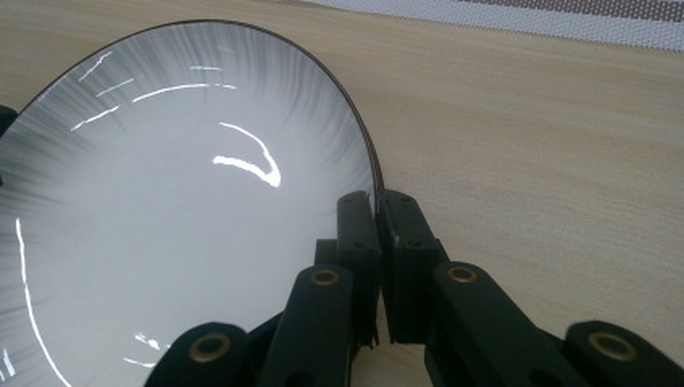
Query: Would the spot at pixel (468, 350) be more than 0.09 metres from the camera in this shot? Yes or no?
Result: No
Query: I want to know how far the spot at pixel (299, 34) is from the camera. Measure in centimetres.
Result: Roughly 20.6 centimetres
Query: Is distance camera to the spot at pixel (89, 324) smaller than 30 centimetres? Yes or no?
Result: Yes
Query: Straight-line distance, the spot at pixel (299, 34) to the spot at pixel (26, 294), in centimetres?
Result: Roughly 20.1 centimetres
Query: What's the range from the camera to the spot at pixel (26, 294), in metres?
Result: Roughly 0.178 metres
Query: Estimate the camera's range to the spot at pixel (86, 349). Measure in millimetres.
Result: Roughly 169 millimetres
